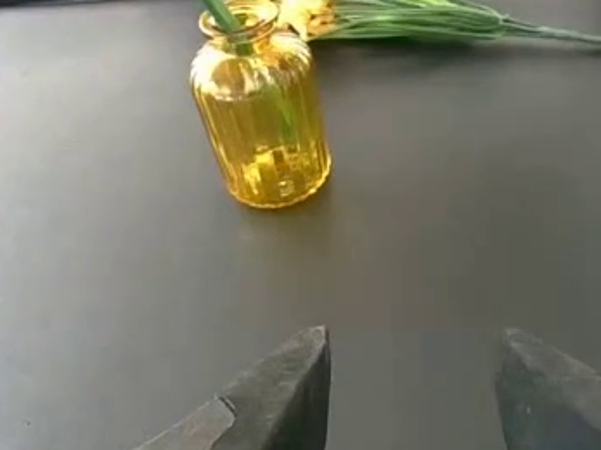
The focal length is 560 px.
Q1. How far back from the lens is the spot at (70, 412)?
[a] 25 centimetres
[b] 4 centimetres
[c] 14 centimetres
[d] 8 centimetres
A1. a

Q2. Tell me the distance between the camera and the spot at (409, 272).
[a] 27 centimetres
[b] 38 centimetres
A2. a

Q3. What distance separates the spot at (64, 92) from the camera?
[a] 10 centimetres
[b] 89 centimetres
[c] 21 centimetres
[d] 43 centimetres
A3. d

